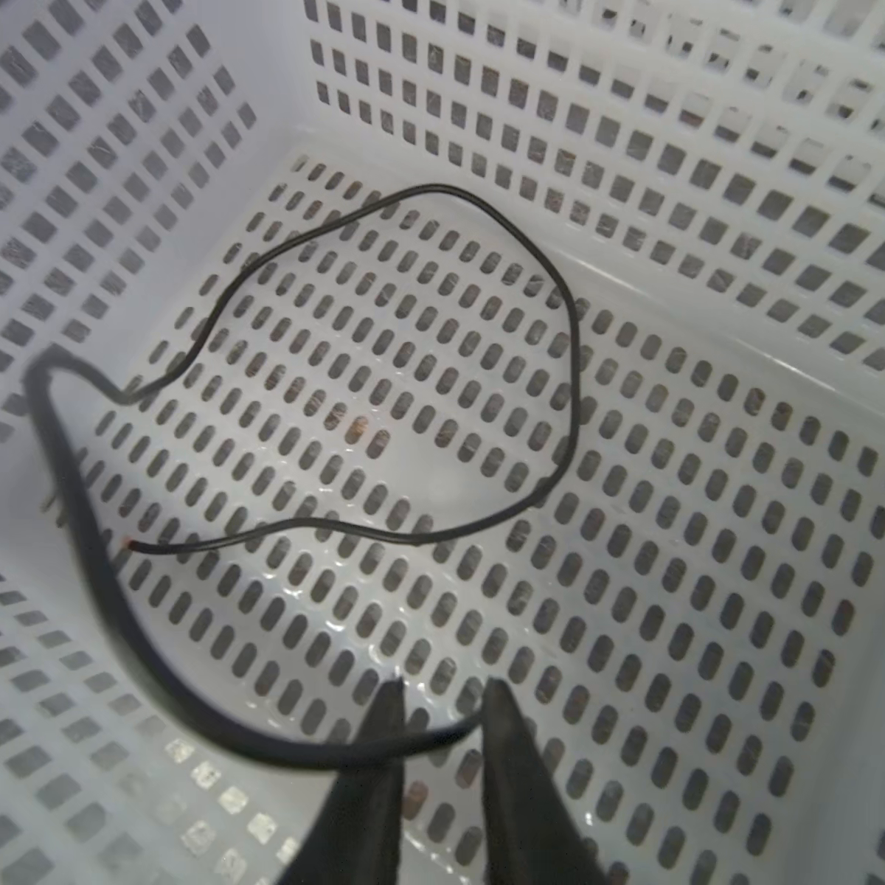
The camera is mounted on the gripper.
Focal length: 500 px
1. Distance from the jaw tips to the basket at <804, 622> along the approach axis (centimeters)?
4.8 cm
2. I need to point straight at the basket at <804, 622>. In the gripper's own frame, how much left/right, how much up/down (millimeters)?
right 113 mm and down 31 mm
